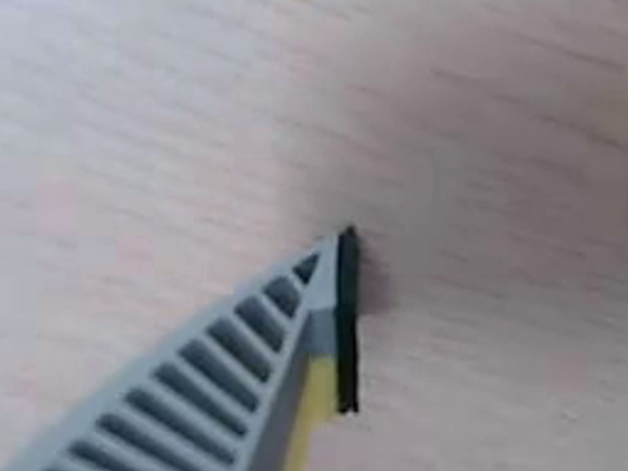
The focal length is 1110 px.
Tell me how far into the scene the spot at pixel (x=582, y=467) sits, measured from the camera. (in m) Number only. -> 0.130
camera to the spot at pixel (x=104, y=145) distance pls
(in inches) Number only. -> 4.2
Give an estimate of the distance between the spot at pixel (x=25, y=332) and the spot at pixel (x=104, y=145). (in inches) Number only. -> 1.0
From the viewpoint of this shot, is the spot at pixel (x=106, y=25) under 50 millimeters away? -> No
